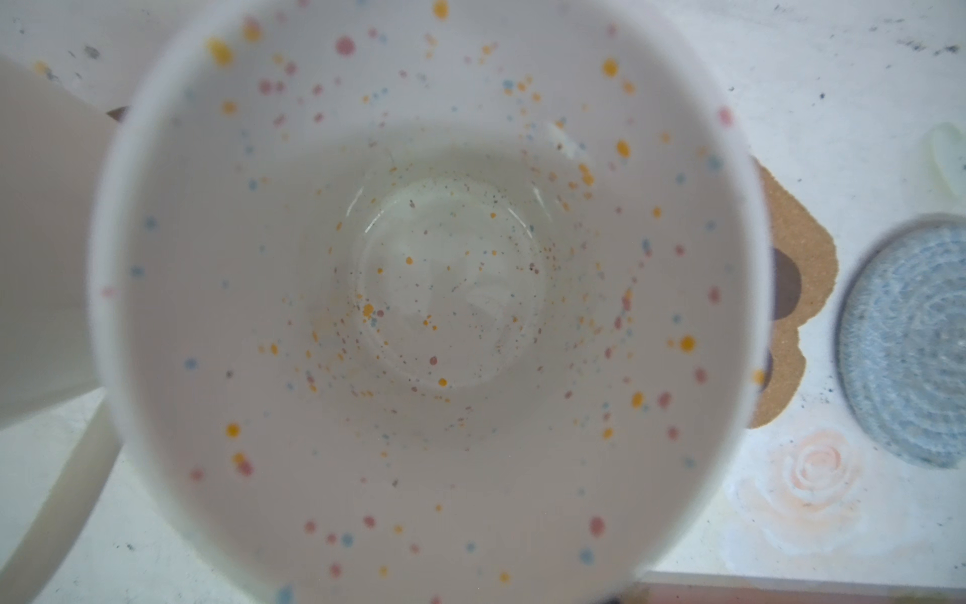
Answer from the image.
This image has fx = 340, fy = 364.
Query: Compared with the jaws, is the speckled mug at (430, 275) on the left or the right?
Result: Pretty sure it's left.
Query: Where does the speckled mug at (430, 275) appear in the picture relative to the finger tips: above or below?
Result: The speckled mug at (430, 275) appears above the finger tips in the picture.
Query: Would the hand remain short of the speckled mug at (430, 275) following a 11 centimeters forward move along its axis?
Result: Nope.
